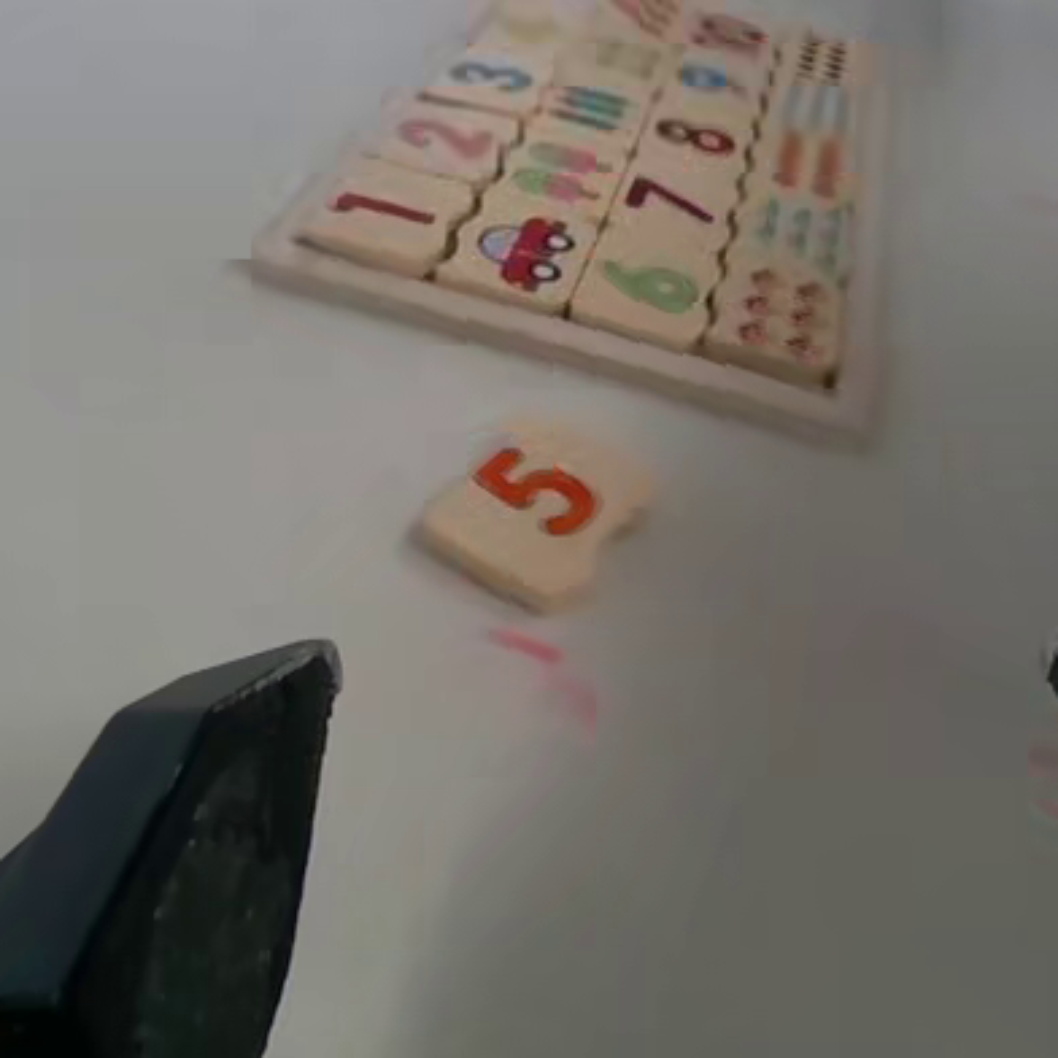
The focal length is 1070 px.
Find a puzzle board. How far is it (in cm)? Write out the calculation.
Position in the image: (630, 184)
Opposite edges: (387, 112), (880, 252)
Apparent size = sqrt((880 - 387)**2 + (252 - 112)**2) = 512 px
Physical size ~ 12.4 cm
Depth = focal length * physical size / apparent size = 1070 * 12.4 / 512 = 25.9 cm
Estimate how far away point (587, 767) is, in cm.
15.0
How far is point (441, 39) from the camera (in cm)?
29.6
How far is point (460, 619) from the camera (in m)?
0.163
